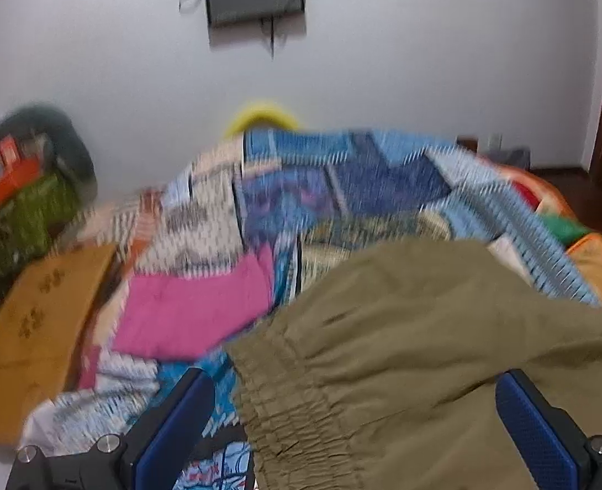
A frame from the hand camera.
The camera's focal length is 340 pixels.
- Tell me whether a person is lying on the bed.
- No, nobody is.
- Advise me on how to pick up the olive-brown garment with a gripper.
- Pinch a raised fold of the fabric and lift it slowly so it doesn't drag other things along.
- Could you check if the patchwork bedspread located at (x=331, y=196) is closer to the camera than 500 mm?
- No.
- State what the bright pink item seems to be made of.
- Fabric
